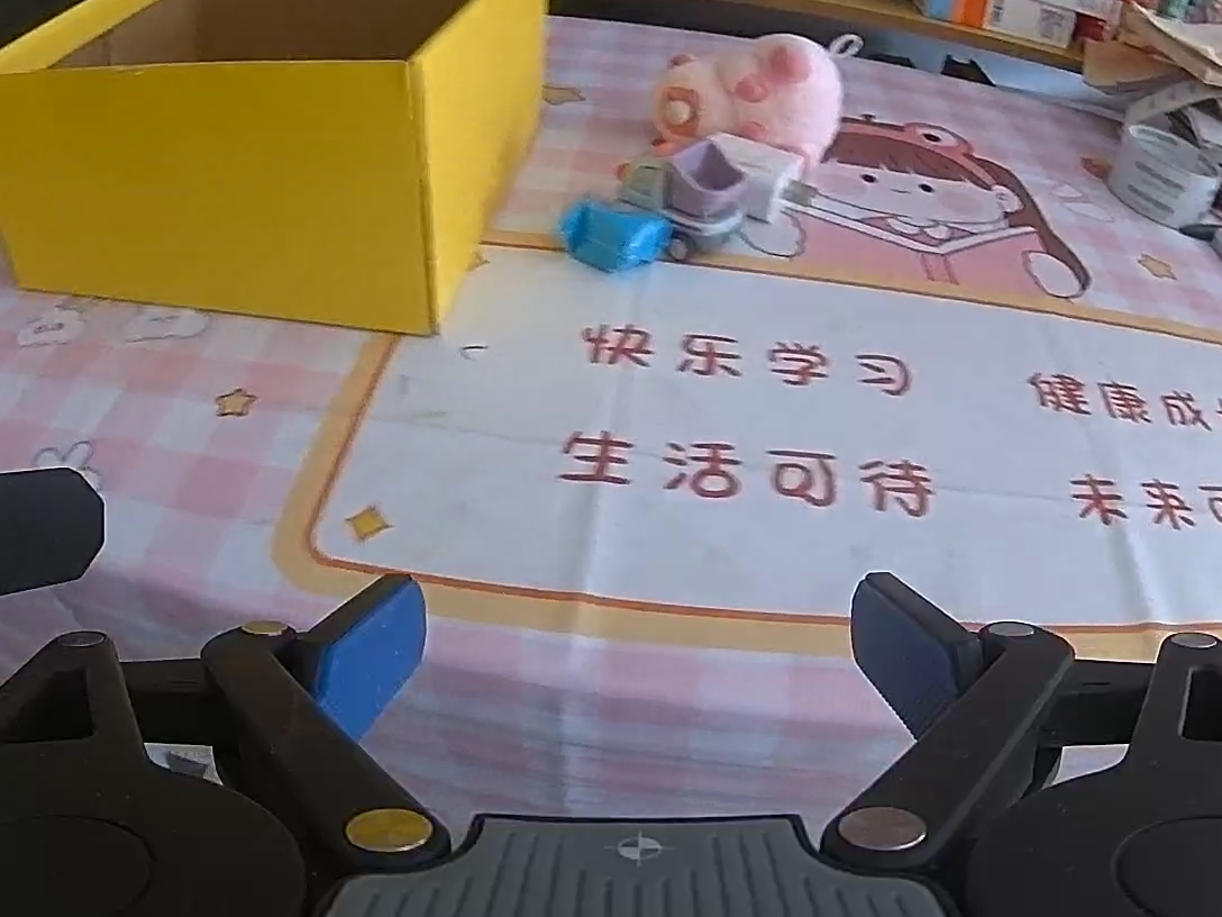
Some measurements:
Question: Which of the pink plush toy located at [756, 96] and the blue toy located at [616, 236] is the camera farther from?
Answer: pink plush toy

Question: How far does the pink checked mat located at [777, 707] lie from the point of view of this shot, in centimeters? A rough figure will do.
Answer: 23

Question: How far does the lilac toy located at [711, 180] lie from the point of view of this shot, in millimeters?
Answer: 396

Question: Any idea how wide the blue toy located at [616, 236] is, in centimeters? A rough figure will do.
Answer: 3

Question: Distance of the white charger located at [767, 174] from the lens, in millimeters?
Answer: 411

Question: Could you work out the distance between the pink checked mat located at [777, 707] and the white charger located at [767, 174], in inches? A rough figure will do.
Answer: 11

